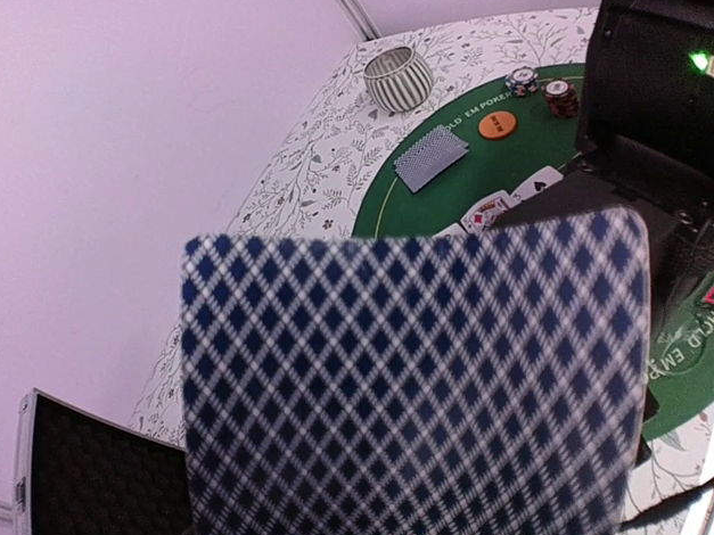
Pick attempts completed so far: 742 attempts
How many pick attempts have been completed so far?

742 attempts

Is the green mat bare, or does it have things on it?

The green mat has things on it.

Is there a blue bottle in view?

No, there isn't one.

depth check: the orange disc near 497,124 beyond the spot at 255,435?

Yep.

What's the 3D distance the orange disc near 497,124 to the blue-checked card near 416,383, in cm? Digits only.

46.4

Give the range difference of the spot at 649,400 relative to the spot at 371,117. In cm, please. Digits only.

-40.6

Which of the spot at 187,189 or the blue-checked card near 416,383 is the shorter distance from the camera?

blue-checked card near 416,383

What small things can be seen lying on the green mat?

Playing cards, poker chips and an orange disc

